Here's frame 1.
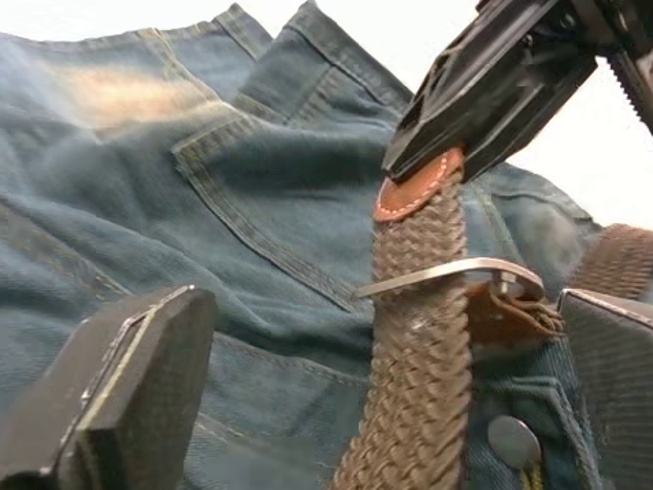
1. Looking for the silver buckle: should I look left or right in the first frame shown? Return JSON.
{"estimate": "right"}
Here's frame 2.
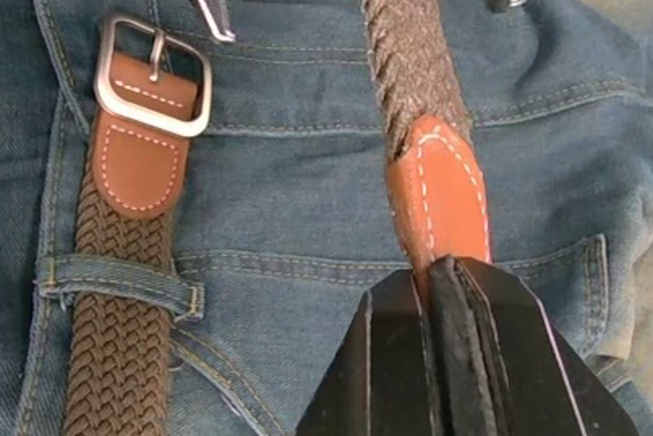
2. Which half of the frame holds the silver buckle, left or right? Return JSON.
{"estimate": "left"}
